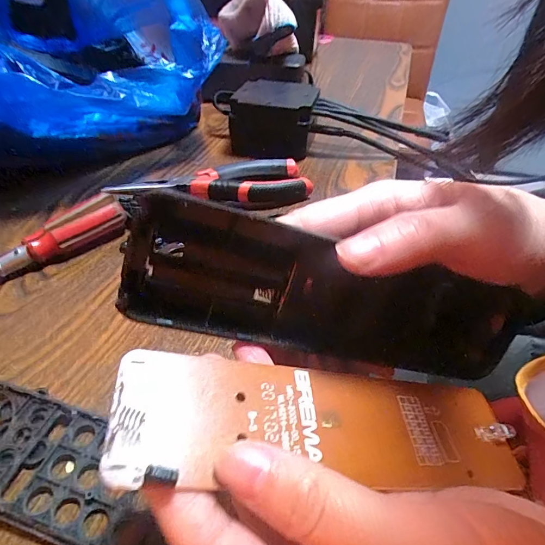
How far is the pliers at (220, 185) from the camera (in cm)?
29.7
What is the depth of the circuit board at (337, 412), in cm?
12.3
